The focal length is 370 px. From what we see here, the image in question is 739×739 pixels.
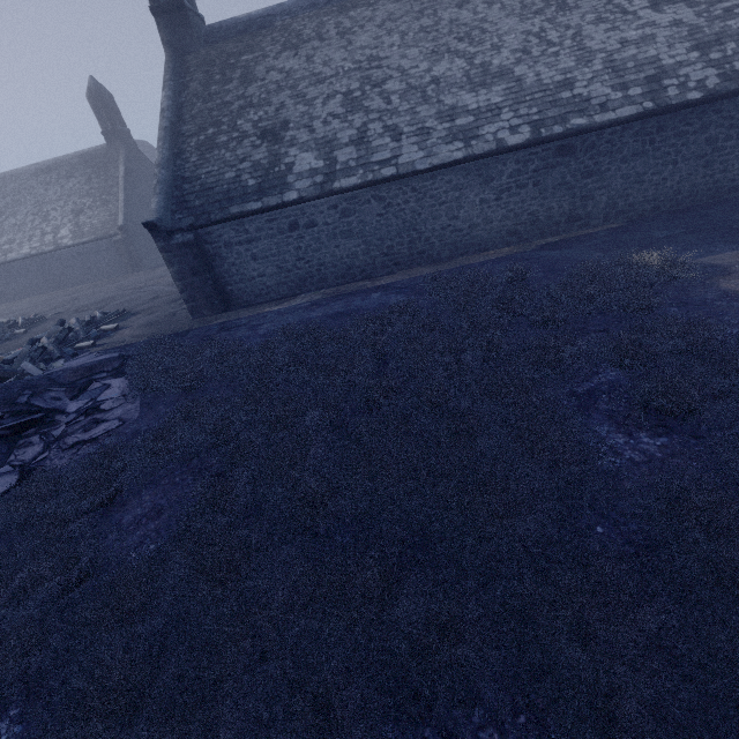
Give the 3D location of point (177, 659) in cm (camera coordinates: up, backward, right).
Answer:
(-238, -303, -158)

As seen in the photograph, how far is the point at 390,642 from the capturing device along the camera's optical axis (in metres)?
2.70

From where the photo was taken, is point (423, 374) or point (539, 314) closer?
point (423, 374)

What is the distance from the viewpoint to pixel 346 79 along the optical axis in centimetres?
1227

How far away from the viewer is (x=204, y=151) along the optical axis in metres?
12.3

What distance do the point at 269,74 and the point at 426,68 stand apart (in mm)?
5453

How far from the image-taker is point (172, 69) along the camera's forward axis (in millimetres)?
13547

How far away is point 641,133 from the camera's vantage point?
34.8 feet

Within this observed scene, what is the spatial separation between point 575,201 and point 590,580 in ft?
39.6

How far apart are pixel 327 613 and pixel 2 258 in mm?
38185

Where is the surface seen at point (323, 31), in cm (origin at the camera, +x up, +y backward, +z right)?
(1201, -1314, -162)

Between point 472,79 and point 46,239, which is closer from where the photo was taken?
point 472,79

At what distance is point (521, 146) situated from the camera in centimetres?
1058

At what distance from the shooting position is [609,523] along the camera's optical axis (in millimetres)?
3453

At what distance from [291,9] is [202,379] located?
48.9 ft

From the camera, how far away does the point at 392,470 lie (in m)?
4.08

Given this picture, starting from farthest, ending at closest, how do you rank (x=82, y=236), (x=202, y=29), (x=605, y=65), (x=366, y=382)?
(x=82, y=236)
(x=202, y=29)
(x=605, y=65)
(x=366, y=382)

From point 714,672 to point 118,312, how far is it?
774 inches

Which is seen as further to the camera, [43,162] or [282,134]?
[43,162]

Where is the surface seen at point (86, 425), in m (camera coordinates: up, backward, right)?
(-1.12, -7.39, -5.67)

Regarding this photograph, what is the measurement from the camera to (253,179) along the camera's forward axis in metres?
11.7

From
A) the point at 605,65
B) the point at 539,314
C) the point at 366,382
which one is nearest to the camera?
the point at 366,382

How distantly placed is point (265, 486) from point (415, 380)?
292 centimetres
